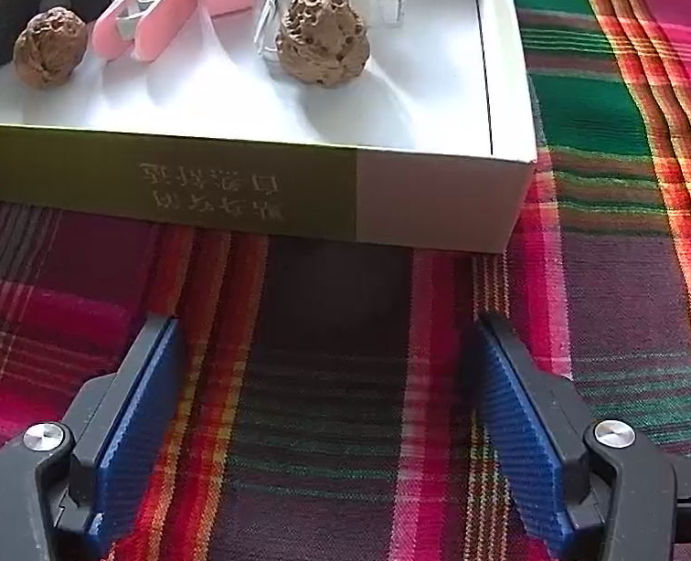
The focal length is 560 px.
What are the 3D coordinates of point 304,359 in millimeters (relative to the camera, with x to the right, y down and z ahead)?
(-9, 18, 129)

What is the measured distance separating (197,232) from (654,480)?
0.397 ft

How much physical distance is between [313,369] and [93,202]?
0.241 ft

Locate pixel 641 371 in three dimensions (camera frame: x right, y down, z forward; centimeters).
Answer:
(7.2, 2.5, 12.4)

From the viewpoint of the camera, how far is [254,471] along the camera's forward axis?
0.383 ft

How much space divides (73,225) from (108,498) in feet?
0.323

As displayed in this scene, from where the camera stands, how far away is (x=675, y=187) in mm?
150

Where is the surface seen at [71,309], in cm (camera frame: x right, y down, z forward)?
(-7.1, 1.0, 13.6)

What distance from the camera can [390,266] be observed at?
14.0 cm

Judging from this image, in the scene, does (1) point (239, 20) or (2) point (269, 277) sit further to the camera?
(1) point (239, 20)

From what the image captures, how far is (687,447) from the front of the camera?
0.114m

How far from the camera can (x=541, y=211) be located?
0.147 meters

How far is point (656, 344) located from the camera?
127mm

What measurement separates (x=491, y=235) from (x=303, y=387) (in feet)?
0.185

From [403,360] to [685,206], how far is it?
0.098 meters

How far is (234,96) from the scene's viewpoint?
16.9 centimetres

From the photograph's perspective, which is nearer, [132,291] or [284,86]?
[132,291]

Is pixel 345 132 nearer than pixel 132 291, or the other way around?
pixel 132 291

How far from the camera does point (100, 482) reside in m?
0.073

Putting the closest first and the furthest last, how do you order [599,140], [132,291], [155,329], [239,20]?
[155,329] < [132,291] < [599,140] < [239,20]

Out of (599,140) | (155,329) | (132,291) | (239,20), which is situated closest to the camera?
(155,329)

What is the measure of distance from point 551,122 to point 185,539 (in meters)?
0.153

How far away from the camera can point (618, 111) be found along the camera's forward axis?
16.5 cm
